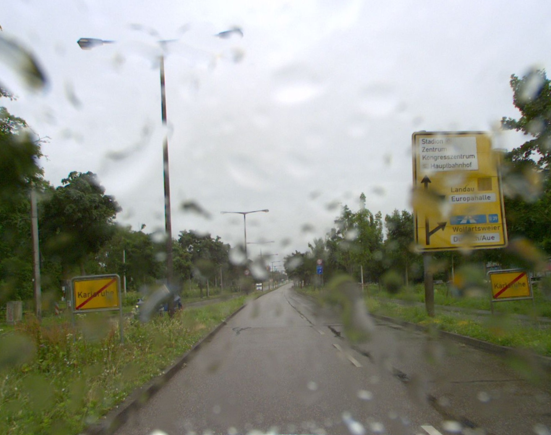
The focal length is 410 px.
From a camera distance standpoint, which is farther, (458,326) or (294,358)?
(458,326)

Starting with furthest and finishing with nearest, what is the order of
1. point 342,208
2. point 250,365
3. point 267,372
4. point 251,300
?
point 342,208 > point 251,300 > point 250,365 > point 267,372

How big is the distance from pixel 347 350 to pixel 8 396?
6.81 metres

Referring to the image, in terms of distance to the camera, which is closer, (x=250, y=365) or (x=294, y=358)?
(x=250, y=365)

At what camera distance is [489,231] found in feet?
47.2

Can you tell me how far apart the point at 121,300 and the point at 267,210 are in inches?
1561

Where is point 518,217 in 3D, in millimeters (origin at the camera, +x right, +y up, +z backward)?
(9029, -57, -15606)

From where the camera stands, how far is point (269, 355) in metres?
8.41

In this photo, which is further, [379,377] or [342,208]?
[342,208]

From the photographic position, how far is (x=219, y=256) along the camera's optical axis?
59.4 m

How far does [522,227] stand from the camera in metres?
15.3

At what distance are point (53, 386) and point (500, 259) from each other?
1477 inches

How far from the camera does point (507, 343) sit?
887 centimetres

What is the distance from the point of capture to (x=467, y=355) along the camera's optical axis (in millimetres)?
8484

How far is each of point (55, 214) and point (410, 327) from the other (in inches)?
851

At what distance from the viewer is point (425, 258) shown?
34408mm

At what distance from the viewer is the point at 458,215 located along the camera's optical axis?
1472 cm

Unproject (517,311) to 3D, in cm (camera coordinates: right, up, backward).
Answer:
(992, -386, -1657)

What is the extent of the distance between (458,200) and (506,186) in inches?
103

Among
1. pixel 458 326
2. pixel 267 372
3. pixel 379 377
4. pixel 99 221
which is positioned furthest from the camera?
pixel 99 221

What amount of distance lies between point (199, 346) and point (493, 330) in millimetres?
6994

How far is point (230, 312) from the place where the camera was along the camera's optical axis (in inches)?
792

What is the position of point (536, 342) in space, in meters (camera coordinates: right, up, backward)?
(5.11, -2.44, -7.84)
